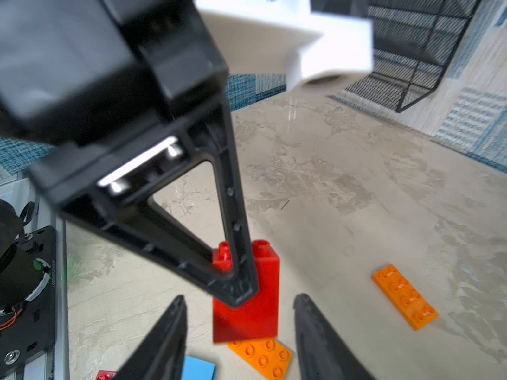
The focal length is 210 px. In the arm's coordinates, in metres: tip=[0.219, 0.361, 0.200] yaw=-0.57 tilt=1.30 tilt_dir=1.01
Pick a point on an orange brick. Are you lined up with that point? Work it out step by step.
Orange brick: at (419, 313)
Where the gripper would land if lowered vertically: (242, 310)
Offset right in the image ~ 0.191 m
Offset up in the image ~ 0.056 m
Image right, in the arm's axes = (cos(yaw), sin(yaw)) = (cos(-0.57), sin(-0.57)) = (0.842, -0.540)
Image up, in the arm's axes = (-sin(yaw), cos(yaw)) = (0.540, 0.842)
Move = offset right * image right + offset up * image up = 0.191 * (0.842, -0.540) + 0.056 * (0.540, 0.842) = (0.191, -0.056) m
Target = tip + move = (0.219, 0.361) + (0.191, -0.056) = (0.410, 0.305) m
Distance to move = sqrt(0.191**2 + (-0.056)**2) = 0.199 m
Lined up (within 0.02 m)? 0.199 >= 0.02, so no
